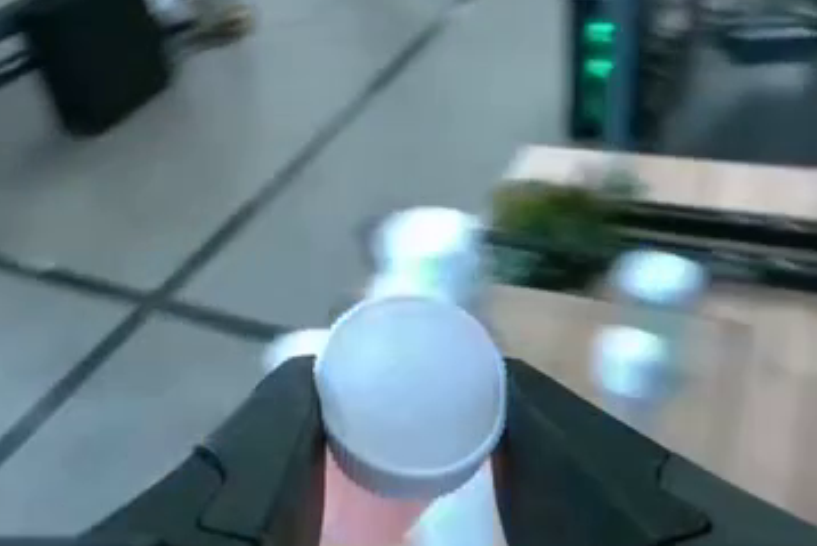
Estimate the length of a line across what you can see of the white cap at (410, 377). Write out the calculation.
Real size: about 2.6 cm
Edge pixels: (410, 298), (410, 496)
Apparent size = 496 - 298 = 198 px
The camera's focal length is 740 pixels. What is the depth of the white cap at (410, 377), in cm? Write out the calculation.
Distance = focal length * real size / apparent size = 740 * 2.6 / 198 = 9.7 cm
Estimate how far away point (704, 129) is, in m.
2.19
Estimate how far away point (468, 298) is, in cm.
33.5
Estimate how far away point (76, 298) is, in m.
2.25
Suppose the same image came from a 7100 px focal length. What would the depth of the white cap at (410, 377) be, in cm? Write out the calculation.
Distance = focal length * real size / apparent size = 7100 * 2.6 / 198 = 93.2 cm
